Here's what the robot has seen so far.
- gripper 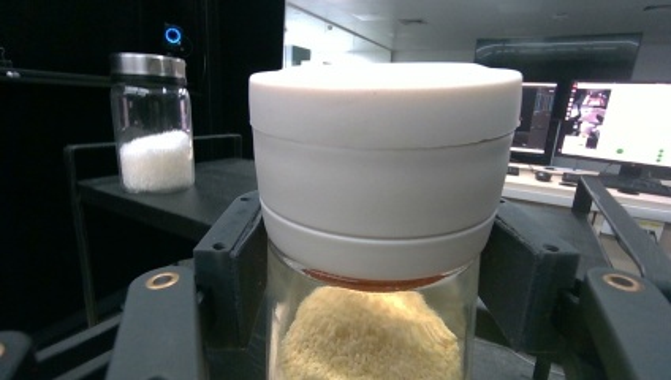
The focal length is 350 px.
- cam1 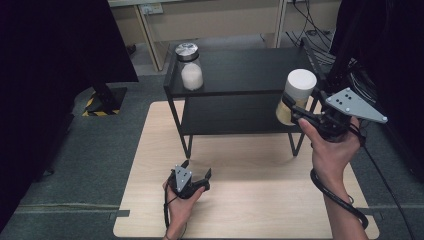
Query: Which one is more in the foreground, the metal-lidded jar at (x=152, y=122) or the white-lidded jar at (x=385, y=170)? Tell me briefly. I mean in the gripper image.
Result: the white-lidded jar
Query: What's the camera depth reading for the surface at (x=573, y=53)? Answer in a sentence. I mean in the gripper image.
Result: The camera is 390.1 cm from the surface at (x=573, y=53).
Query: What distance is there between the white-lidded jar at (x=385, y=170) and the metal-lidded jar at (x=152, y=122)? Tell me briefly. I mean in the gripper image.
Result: Best guess: 24.2 cm.
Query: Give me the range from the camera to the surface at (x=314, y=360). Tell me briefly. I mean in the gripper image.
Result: Around 7.6 cm.
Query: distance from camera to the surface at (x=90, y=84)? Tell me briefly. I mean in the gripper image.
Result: Estimated at 101.2 cm.
